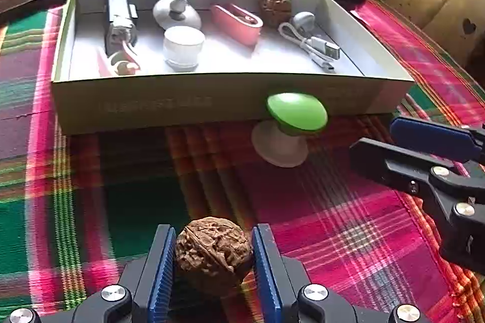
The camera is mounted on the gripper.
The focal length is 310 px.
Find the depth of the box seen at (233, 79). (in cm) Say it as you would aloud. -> Fifteen centimetres
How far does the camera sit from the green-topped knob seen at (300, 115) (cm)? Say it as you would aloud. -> Fifteen centimetres
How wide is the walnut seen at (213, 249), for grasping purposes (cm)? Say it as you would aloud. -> Three centimetres
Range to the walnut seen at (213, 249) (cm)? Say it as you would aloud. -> Ten centimetres
